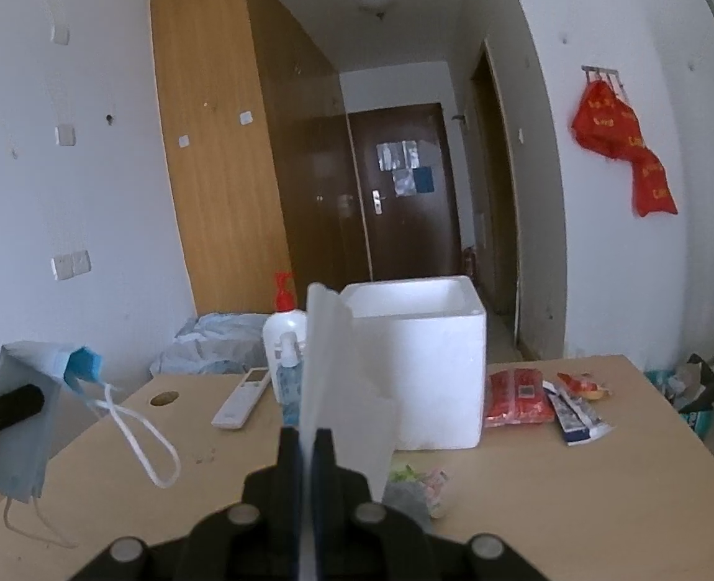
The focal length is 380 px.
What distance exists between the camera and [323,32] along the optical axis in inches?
105.72

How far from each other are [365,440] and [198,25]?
7.195 ft

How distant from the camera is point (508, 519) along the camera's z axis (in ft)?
0.942

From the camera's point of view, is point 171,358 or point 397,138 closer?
point 171,358

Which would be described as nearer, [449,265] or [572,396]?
[572,396]

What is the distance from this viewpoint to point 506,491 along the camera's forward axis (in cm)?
32.4

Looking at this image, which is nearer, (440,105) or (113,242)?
(113,242)

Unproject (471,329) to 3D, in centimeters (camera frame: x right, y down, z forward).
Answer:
(11.4, 3.5, 36.4)

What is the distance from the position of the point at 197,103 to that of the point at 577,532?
2.083 metres

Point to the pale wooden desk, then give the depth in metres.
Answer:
(583, 508), 0.276 metres

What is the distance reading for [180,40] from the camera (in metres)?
1.568

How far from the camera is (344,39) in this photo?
289.6 cm

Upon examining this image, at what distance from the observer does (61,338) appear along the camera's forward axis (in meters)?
1.051

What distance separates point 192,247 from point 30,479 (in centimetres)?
187.2

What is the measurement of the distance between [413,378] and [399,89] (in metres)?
4.113

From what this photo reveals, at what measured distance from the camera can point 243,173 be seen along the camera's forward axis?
171.8 cm

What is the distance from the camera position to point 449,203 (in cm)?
398.9

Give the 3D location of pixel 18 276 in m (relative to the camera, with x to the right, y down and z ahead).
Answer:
(-1.097, -0.090, 0.886)
